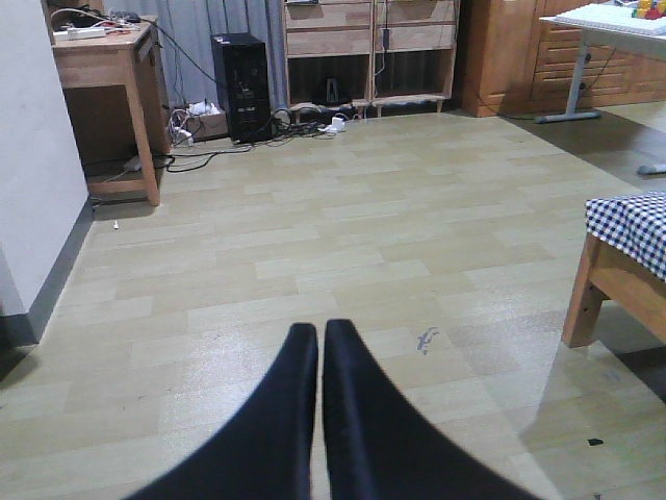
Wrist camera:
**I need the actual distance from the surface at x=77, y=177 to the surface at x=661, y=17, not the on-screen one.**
9 feet

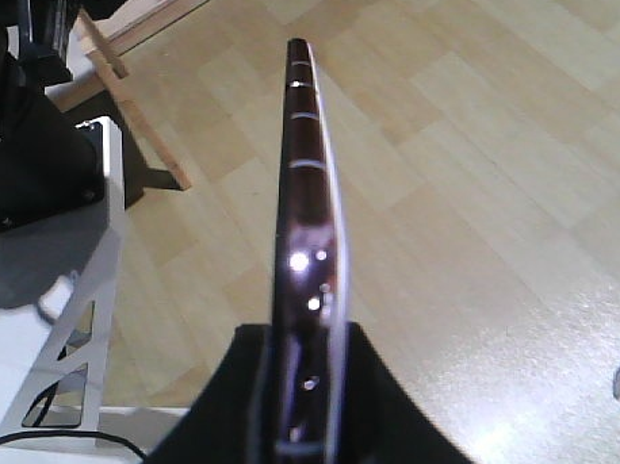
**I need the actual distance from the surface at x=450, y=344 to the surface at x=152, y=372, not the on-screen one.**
2 feet

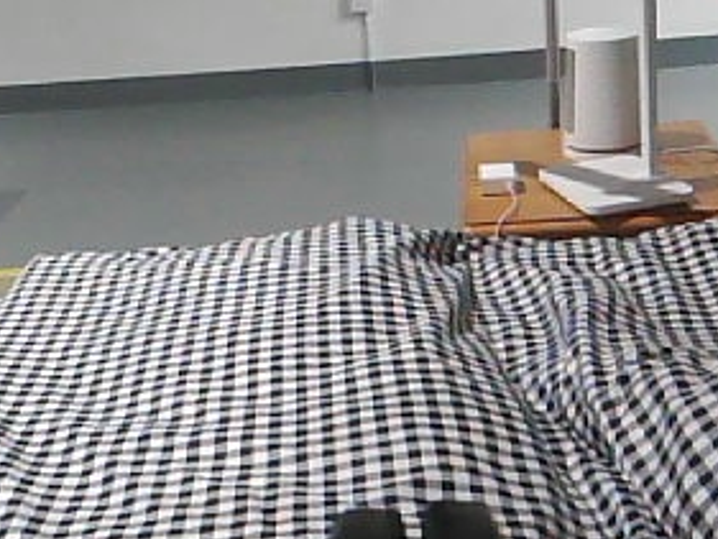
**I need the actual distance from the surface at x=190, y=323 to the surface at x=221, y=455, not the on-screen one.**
1 foot

